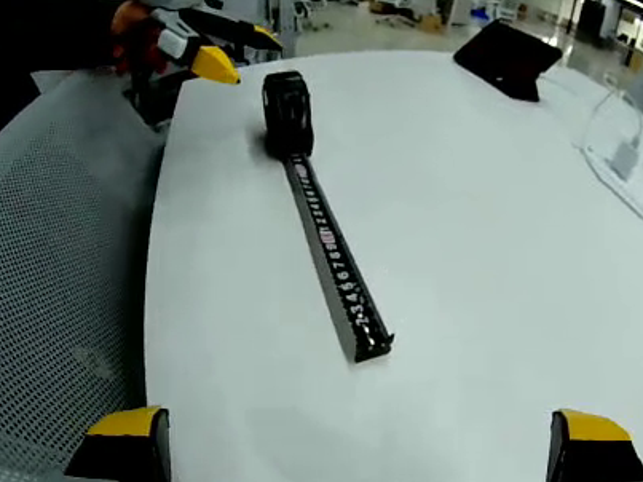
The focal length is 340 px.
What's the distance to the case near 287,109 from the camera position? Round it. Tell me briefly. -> The case near 287,109 has a depth from the camera of 0.34 m.
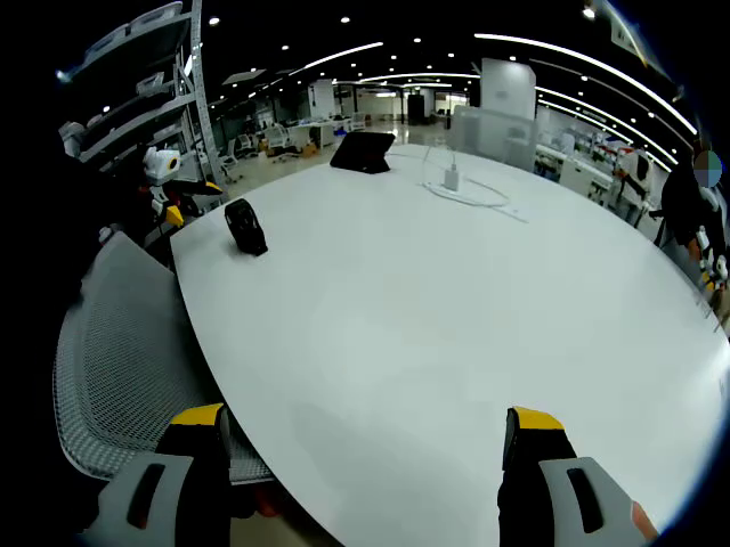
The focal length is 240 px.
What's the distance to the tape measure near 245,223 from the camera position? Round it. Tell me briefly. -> The tape measure near 245,223 has a depth from the camera of 0.37 m.
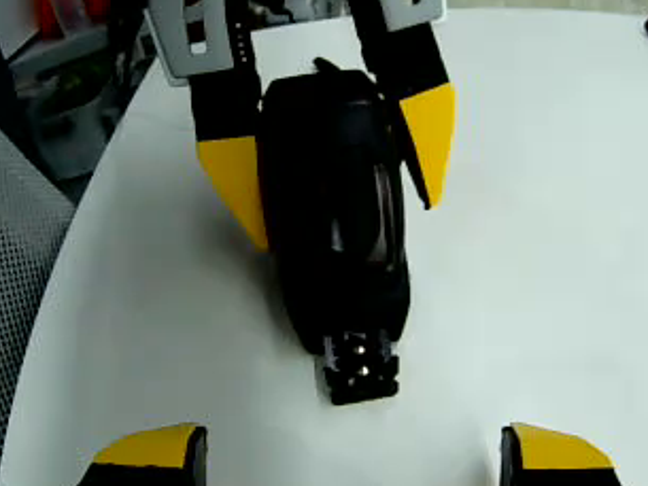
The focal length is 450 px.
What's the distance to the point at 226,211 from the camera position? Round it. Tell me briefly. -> The point at 226,211 has a depth from the camera of 0.25 m.
